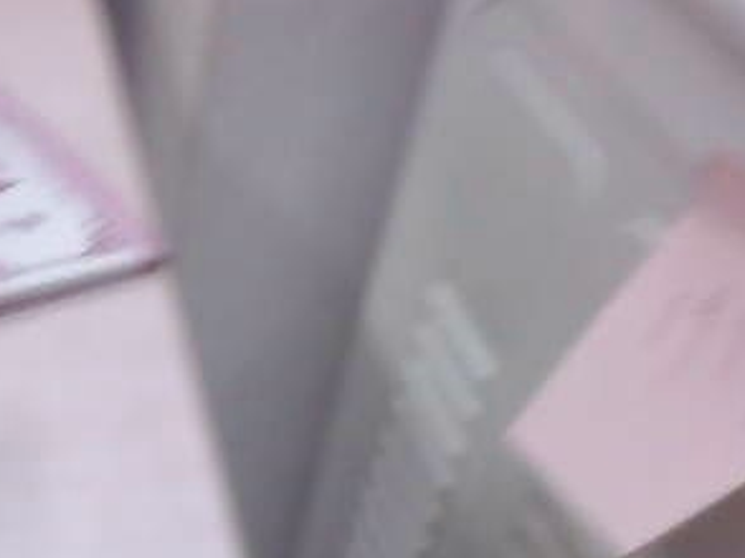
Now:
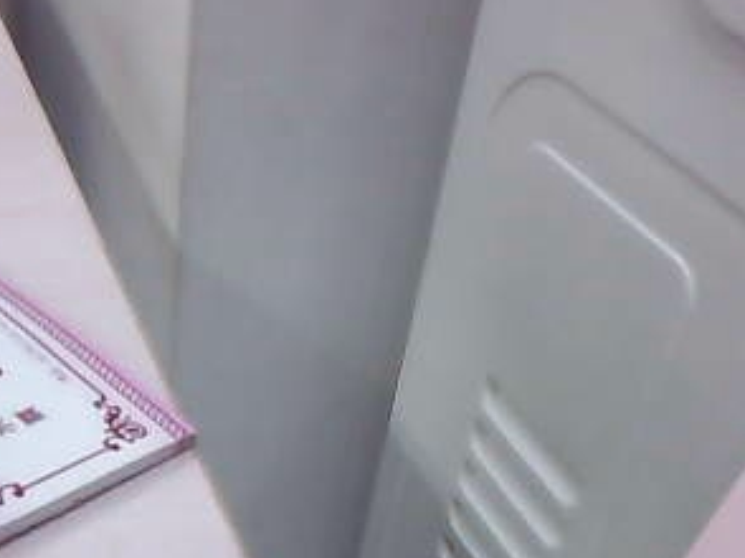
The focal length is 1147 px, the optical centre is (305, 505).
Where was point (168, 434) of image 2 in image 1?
[137, 252]
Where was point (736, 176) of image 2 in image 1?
[628, 85]
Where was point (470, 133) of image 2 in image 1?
[446, 50]
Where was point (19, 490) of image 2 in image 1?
[10, 274]
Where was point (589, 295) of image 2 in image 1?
[518, 192]
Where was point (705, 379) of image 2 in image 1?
[592, 260]
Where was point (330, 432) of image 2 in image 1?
[313, 324]
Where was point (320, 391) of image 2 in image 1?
[307, 284]
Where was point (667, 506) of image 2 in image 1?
[555, 373]
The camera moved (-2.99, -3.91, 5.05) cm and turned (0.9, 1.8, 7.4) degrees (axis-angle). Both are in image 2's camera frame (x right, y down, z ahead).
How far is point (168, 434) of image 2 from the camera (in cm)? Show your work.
In image 1: (137, 252)
Lens distortion: small
Without the rotation = (137, 252) rotated by (-0.9, -1.8, -7.4) degrees = (71, 296)
Shift in y = 296 - 434 = -138 px
Pixels from centre = 296 - 505 = -209 px
Depth = (focal length * move down - pixels from centre * move ahead) / shift = (1147 * (-3.91) - (-209) * 5.05) / (-138) = (-4484.77 - (-1055.45)) / (-138) = -3429.32 / (-138) = 24.9 cm
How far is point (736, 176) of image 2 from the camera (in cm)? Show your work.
In image 1: (628, 85)
Lens distortion: small
Without the rotation = (628, 85) rotated by (-0.9, -1.8, -7.4) degrees = (533, 73)
Shift in x = 533 - 736 = -203 px
Pixels from centre = 533 - 305 = 228 px
Depth = (focal length * move right - pixels from centre * move ahead) / shift = (1147 * (-2.99) - 228 * 5.05) / (-203) = (-3429.53 - 1151.4) / (-203) = -4580.93 / (-203) = 22.6 cm
